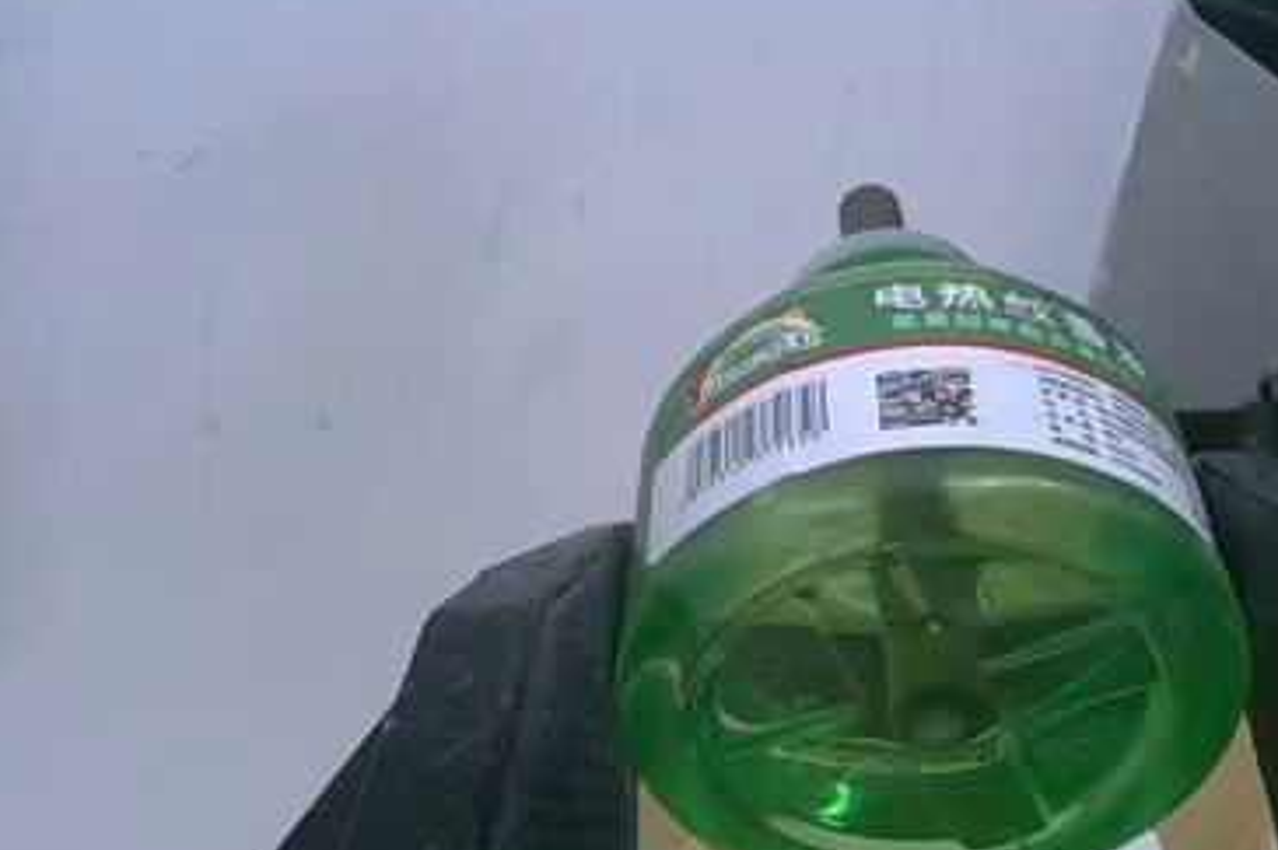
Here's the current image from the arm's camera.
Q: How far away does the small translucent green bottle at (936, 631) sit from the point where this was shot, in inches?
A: 3.6 in
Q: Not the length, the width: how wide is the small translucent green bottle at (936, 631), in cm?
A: 4.9 cm
